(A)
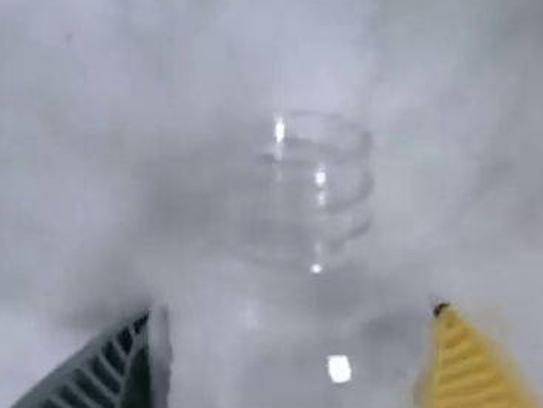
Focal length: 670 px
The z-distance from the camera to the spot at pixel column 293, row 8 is 9.8 centimetres.
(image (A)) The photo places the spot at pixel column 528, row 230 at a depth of 11.9 centimetres.
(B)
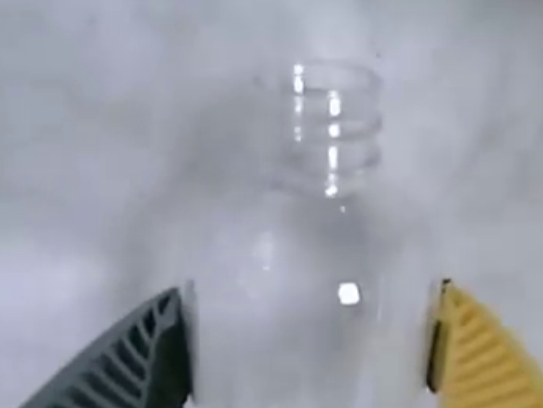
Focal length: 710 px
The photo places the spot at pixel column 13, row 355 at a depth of 13.5 centimetres.
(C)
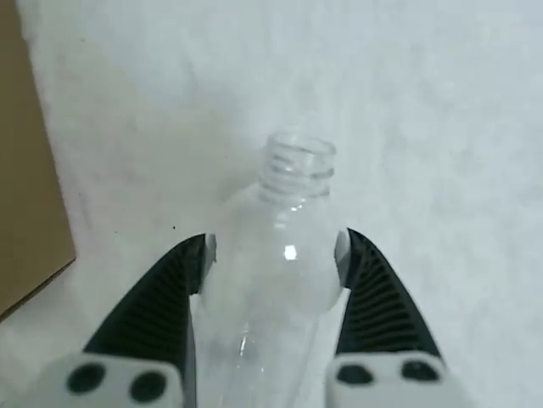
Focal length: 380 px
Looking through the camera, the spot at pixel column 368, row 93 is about 14.3 centimetres away.
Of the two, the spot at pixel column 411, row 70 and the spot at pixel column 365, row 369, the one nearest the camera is the spot at pixel column 365, row 369.
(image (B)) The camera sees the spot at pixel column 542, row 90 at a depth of 10.7 centimetres.
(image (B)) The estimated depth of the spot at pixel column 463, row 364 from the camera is 10.8 centimetres.
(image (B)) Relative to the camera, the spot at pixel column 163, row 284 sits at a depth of 12.5 centimetres.
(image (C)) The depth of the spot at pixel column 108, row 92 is 14.7 centimetres.
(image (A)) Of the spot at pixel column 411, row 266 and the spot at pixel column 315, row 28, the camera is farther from the spot at pixel column 411, row 266.
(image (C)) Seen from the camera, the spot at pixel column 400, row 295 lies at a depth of 10.0 centimetres.
